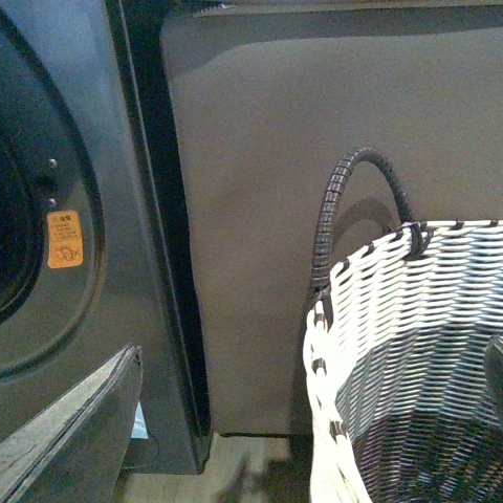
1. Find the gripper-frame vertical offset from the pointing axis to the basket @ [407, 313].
down: 178mm
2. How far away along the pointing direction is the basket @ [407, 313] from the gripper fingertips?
~243mm
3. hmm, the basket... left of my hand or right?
right
